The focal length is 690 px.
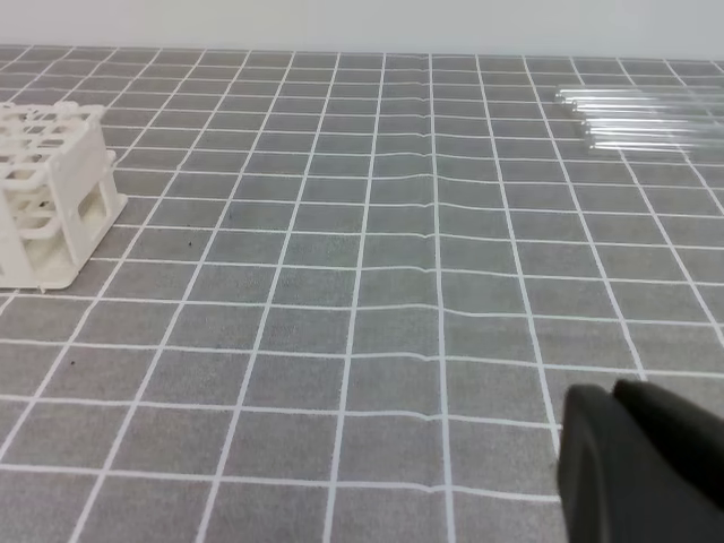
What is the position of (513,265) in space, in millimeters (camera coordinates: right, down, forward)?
(95, -15, 399)

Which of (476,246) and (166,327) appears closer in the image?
(166,327)

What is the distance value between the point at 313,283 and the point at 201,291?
6.2cm

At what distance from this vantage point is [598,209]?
1.475ft

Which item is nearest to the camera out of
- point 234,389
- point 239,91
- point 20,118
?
point 234,389

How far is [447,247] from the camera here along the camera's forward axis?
0.41 metres

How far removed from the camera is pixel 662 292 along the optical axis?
0.38 meters

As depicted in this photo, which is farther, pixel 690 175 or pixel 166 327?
pixel 690 175

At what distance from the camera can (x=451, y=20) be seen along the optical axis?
68.9 cm

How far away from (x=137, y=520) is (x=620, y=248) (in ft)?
1.00

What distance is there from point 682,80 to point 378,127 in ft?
0.99

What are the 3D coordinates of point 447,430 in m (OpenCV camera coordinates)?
(0.042, 0.060, 0.298)

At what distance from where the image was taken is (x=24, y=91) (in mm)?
632

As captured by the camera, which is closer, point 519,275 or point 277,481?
point 277,481

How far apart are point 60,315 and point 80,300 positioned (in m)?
0.01

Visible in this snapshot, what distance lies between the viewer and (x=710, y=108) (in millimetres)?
589

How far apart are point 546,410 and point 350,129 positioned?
0.32 m

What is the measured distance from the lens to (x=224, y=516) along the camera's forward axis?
0.868 feet

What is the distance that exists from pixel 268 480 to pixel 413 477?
0.191 ft

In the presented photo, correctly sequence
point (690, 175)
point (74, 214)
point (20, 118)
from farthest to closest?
point (690, 175)
point (20, 118)
point (74, 214)

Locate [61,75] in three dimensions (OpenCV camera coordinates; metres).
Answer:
(-0.276, -0.206, 0.665)

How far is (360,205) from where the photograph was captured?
457 mm

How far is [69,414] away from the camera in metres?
0.31
